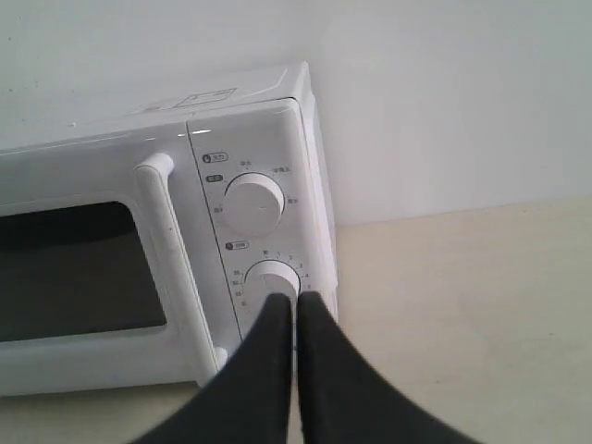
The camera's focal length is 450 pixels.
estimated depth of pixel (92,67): 63.7 centimetres.
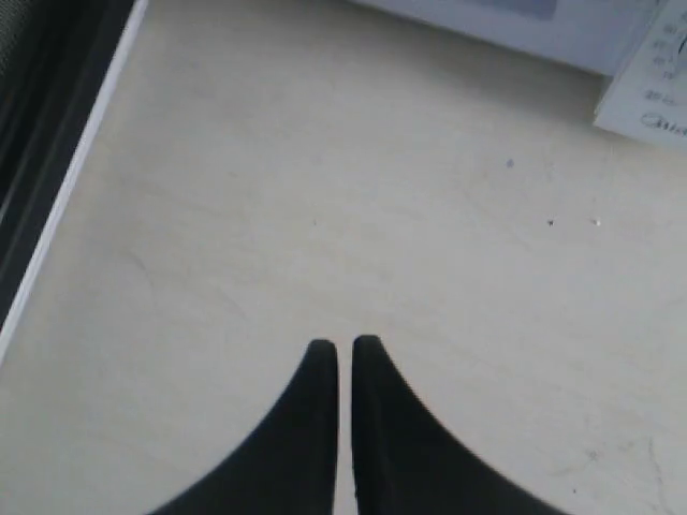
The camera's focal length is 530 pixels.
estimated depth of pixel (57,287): 38.1 centimetres.
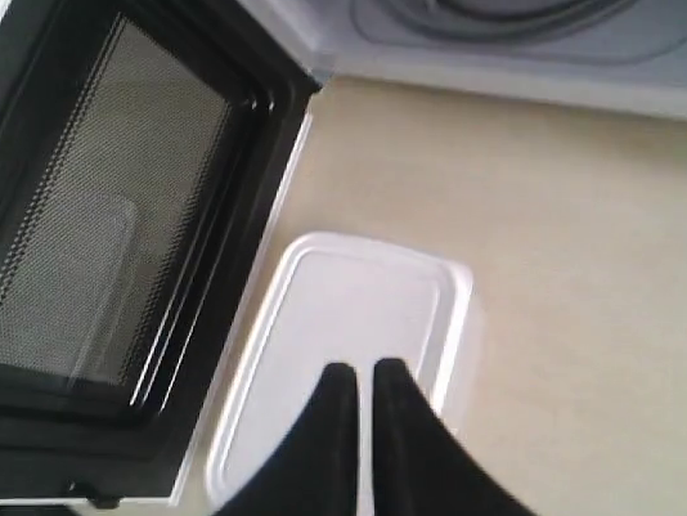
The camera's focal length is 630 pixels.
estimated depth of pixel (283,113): 49.0 centimetres.
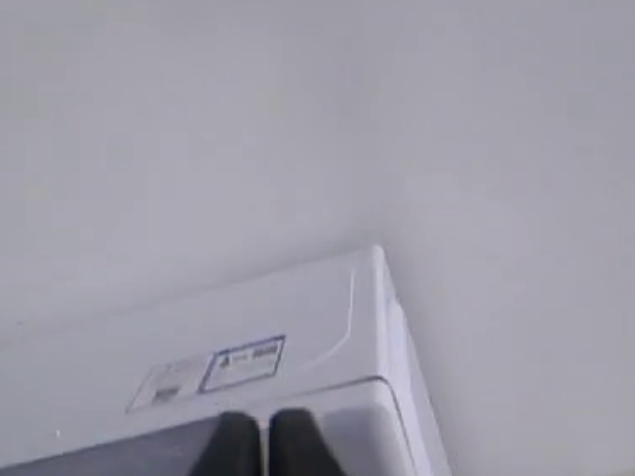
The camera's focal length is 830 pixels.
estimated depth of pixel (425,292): 71.5 centimetres.
